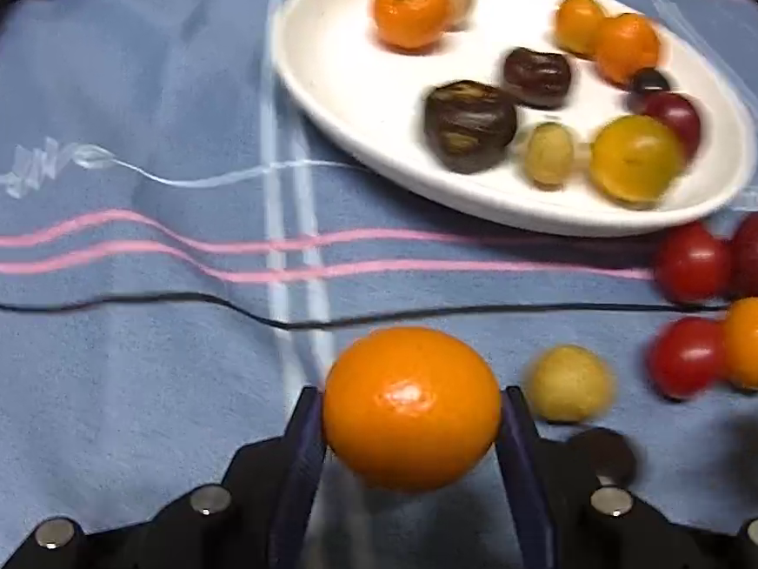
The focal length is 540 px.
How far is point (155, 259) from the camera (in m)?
0.171
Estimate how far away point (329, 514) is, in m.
0.139
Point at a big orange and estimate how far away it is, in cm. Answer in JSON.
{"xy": [411, 408], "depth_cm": 10.0}
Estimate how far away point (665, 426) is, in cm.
16.5
